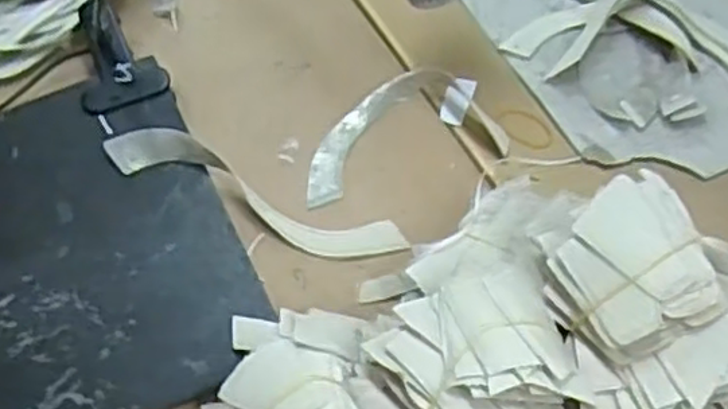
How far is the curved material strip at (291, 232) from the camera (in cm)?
66.7
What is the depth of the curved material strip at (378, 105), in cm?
71.0
